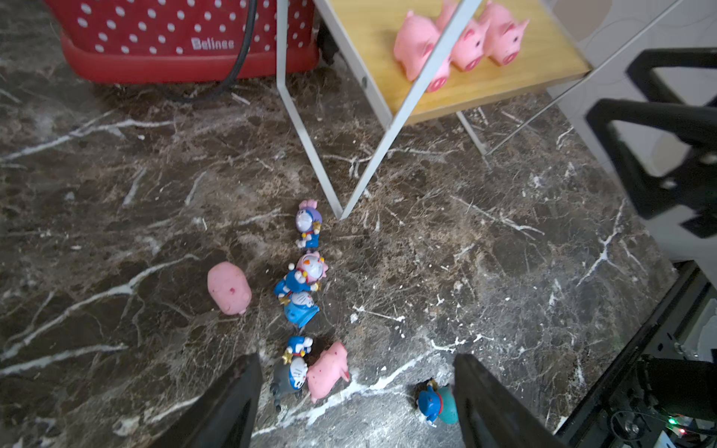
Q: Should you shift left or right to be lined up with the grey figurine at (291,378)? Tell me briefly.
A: I'm going with left.
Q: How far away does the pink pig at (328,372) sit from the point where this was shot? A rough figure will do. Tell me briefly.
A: Roughly 22 centimetres.
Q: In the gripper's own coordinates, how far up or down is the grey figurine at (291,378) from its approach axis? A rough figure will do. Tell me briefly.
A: It's 12 centimetres down in the gripper's frame.
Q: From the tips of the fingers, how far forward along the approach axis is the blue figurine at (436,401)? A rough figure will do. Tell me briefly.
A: About 9 centimetres along the axis.
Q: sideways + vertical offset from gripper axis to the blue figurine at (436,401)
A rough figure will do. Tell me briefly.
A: It's 8 centimetres to the right and 17 centimetres down.
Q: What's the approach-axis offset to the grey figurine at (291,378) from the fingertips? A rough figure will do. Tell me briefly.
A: Something like 7 centimetres.
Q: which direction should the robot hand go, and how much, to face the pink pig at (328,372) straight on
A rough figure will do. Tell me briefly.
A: I'd say 2 centimetres to the left and 12 centimetres down.
